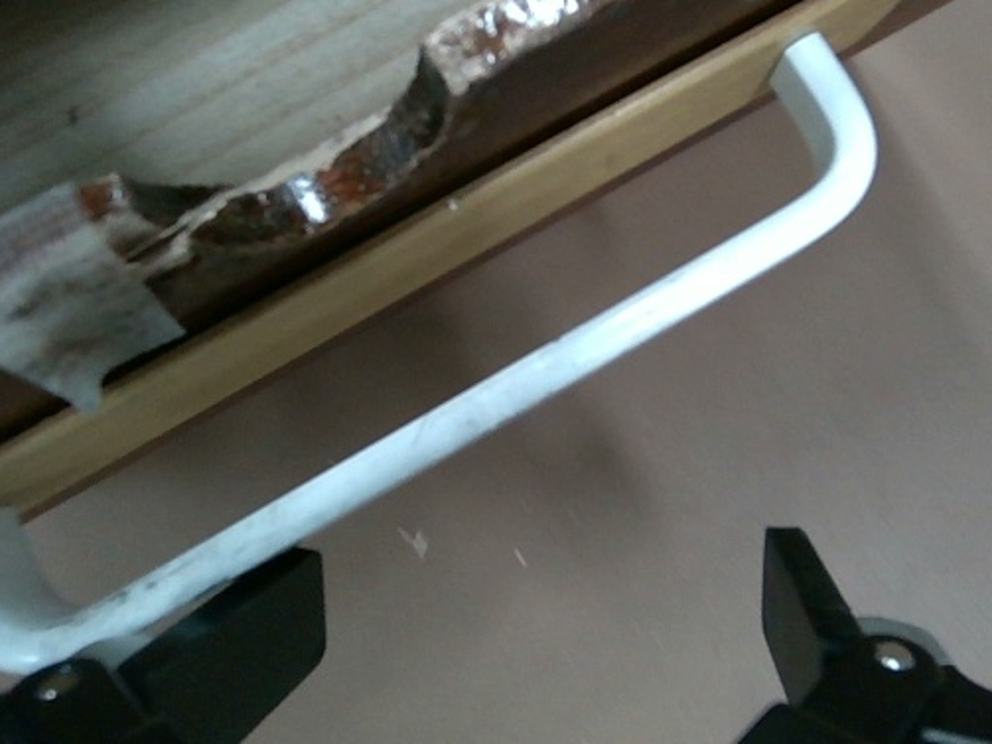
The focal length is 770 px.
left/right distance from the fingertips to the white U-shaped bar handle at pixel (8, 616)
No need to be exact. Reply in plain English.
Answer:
For the fingers to line up with the white U-shaped bar handle at pixel (8, 616), the hand should shift 8 centimetres left.
